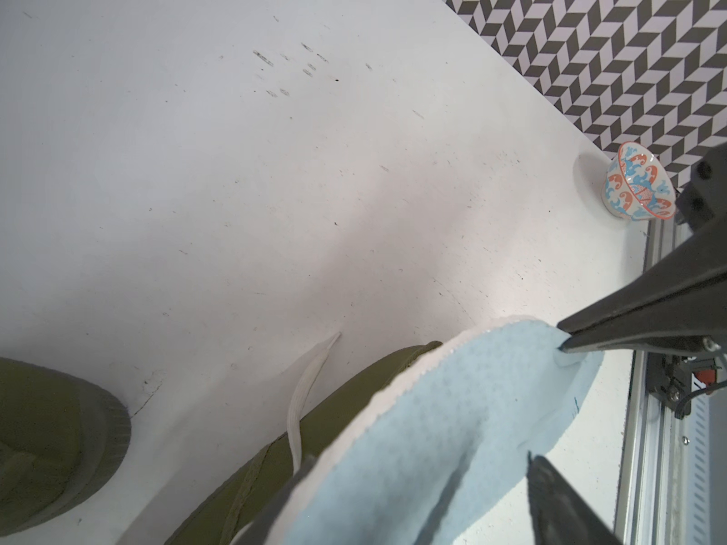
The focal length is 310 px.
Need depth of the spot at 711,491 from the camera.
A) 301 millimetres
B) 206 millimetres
A) 301 millimetres
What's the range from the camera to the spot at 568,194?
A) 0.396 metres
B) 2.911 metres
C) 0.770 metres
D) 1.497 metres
A) 0.396 metres
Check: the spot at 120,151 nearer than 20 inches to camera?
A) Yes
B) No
A) Yes
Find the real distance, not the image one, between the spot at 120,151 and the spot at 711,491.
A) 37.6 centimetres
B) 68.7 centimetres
B) 68.7 centimetres
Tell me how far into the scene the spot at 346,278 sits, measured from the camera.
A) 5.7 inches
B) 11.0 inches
B) 11.0 inches
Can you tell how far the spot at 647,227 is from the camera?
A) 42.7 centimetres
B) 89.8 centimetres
A) 42.7 centimetres
